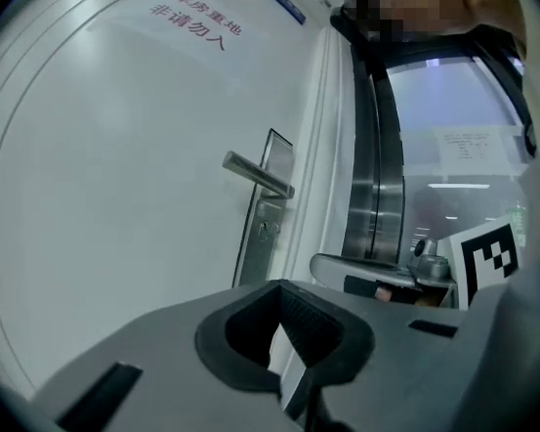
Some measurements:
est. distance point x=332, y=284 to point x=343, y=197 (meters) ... 0.399
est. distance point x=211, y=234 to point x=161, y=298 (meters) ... 0.125
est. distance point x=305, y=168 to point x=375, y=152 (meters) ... 0.469
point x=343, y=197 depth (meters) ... 0.456
